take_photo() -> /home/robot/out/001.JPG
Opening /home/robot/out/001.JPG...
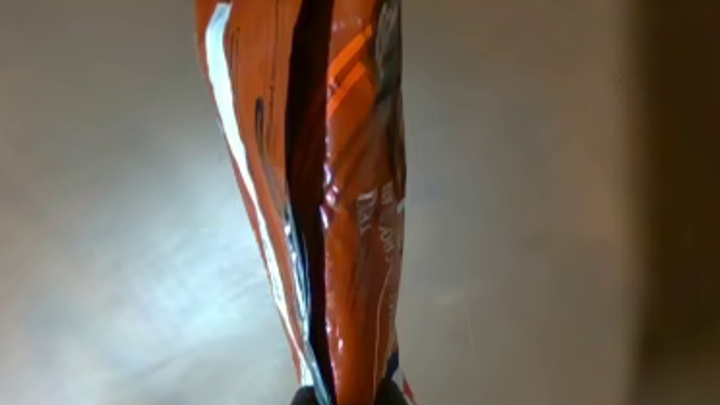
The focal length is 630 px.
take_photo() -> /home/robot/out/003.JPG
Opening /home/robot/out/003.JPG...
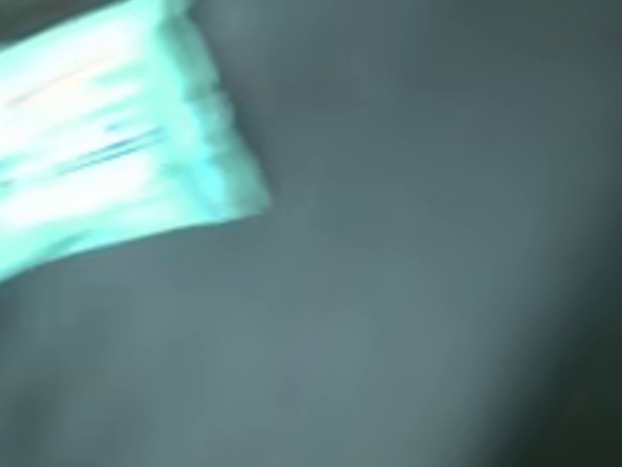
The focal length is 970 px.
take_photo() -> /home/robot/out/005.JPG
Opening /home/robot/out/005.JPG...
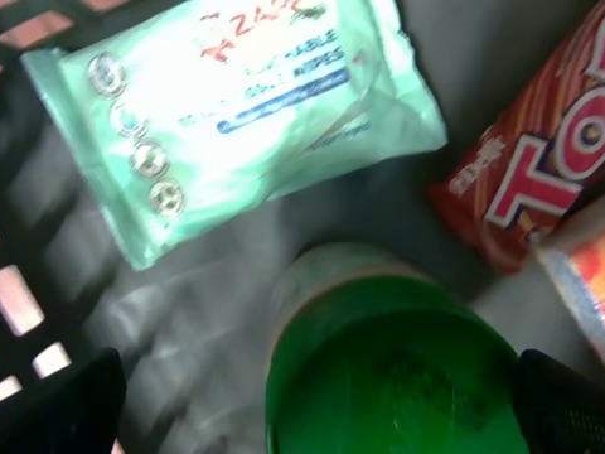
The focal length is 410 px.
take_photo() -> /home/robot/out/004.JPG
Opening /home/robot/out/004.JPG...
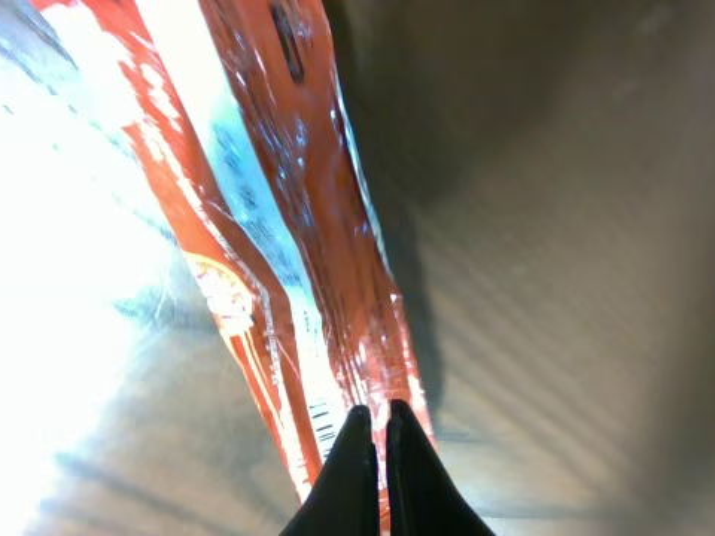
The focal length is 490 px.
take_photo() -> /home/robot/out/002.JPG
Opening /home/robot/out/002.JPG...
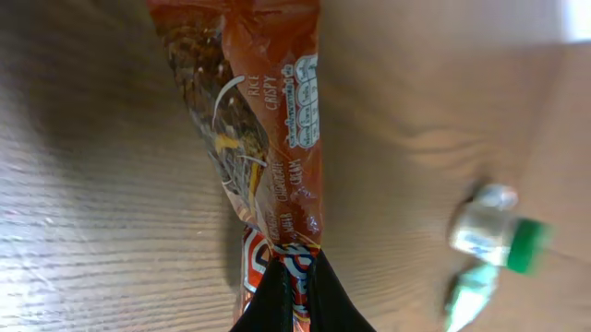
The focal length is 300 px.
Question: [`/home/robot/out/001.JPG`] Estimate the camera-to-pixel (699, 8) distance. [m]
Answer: Maybe 0.185 m.

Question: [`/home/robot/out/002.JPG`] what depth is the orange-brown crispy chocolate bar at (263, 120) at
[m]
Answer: It's roughly 0.082 m from the lens.

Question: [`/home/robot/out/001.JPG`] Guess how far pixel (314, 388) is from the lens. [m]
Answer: Approximately 0.075 m.

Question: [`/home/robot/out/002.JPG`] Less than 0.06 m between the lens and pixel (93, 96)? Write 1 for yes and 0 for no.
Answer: 0

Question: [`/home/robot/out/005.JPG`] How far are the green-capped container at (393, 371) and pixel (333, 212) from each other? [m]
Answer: 0.096 m

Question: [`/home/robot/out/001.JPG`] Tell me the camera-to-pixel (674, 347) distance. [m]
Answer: Roughly 0.207 m from the viewpoint.

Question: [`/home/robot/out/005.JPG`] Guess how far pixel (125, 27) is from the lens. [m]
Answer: Roughly 0.144 m.

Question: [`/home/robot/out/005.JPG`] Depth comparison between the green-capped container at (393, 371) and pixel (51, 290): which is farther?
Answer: I'd go with pixel (51, 290).

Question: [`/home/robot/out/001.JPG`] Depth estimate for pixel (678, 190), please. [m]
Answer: Roughly 0.197 m from the viewpoint.

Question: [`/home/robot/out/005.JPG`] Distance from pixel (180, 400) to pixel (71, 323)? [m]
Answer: I get 0.061 m.

